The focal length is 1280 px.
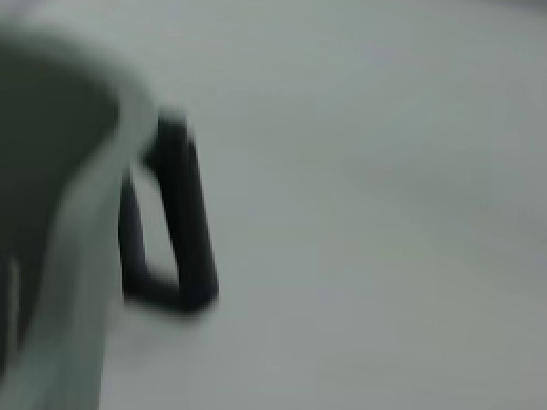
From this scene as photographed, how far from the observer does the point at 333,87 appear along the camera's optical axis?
740mm

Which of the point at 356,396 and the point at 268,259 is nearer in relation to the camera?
the point at 356,396

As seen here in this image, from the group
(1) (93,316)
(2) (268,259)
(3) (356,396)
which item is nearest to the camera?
(1) (93,316)

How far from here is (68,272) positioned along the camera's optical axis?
295 millimetres

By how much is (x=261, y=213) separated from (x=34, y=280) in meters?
0.239

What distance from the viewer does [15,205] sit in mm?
390

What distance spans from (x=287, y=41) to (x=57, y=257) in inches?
19.86

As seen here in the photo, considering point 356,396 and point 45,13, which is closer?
point 356,396

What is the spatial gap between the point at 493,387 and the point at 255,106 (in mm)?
237

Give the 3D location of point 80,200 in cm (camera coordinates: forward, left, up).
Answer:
(29.6, 4.5, 0.1)

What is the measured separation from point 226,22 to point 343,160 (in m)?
0.164

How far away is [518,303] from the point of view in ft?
1.941

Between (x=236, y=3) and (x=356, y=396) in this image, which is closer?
(x=356, y=396)

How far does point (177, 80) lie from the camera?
2.384 ft

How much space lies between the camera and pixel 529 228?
2.113 feet

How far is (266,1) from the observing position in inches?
32.38

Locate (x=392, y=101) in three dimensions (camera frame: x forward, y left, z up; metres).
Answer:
(0.733, -0.067, 0.059)

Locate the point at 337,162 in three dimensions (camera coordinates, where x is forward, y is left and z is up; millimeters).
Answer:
(673, -33, 22)

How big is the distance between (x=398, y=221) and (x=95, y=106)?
1.007 feet

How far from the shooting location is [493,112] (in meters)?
0.734

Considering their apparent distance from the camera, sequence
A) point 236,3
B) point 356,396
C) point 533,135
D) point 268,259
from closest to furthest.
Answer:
point 356,396
point 268,259
point 533,135
point 236,3

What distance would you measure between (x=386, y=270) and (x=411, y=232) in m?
0.036

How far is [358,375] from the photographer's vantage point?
1.768 feet
